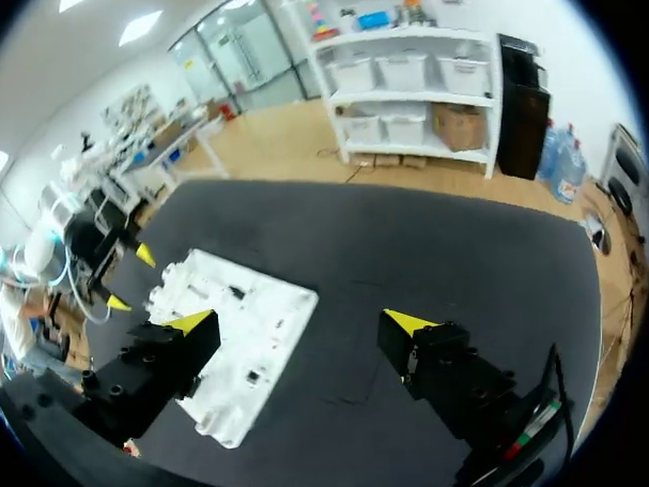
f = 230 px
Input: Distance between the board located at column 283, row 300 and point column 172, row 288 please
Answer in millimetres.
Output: I get 237 millimetres.
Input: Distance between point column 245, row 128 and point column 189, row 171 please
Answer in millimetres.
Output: I get 1017 millimetres.
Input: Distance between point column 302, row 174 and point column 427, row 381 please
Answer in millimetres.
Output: I get 1741 millimetres.
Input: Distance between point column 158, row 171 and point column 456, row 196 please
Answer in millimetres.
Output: I get 1776 millimetres.
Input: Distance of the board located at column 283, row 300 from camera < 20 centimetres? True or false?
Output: False
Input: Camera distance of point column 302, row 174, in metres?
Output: Depth: 1.693 metres.
